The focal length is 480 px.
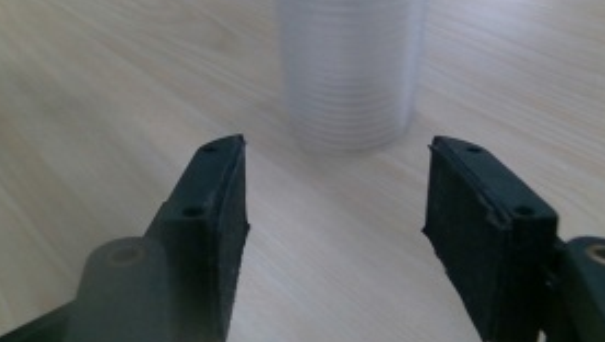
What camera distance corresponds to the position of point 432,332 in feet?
0.58

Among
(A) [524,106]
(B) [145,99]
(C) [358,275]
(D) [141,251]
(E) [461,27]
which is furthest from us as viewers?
(E) [461,27]

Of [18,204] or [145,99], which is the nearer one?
[18,204]

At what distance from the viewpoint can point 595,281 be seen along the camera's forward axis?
0.206 feet

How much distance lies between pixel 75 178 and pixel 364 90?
154 millimetres

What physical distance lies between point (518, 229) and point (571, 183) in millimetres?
177

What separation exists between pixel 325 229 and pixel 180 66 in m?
0.16

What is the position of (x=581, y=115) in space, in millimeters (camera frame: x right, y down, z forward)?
(150, -30, 254)

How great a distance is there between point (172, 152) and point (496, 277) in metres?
0.21

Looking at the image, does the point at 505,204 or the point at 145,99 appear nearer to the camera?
the point at 505,204

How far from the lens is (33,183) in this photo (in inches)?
9.60

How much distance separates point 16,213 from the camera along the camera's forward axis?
230 mm

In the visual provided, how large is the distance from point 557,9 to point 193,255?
34.8cm

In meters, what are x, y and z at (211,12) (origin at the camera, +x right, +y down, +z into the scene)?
(-0.071, -0.123, 0.362)

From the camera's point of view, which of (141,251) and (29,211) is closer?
(141,251)

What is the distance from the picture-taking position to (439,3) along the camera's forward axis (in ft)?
1.14

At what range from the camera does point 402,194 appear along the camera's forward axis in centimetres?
22.5

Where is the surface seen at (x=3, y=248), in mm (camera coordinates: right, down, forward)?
(-136, 35, 216)

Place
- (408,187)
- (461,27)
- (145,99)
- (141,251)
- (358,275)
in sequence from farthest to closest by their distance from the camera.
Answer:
1. (461,27)
2. (145,99)
3. (408,187)
4. (358,275)
5. (141,251)

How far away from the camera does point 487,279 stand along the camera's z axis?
0.258ft

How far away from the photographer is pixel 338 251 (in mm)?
204

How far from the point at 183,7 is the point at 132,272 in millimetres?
343

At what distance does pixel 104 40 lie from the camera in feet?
1.12
